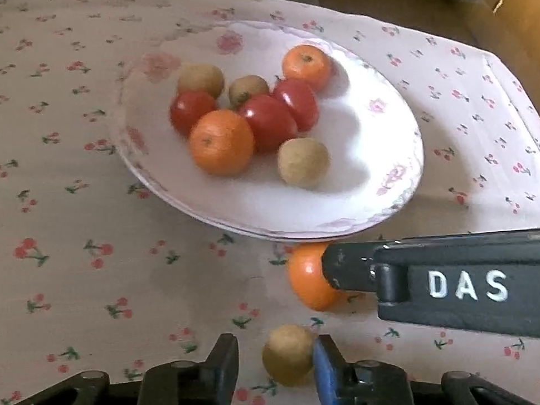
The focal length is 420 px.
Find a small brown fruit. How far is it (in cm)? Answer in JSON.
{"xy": [288, 356], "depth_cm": 14.5}
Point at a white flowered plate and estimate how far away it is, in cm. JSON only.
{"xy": [391, 186], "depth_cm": 22.7}
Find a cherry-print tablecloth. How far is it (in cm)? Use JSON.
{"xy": [1, 237], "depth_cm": 18.5}
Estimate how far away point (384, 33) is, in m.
0.358
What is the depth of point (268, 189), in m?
0.232
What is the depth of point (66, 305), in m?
0.179
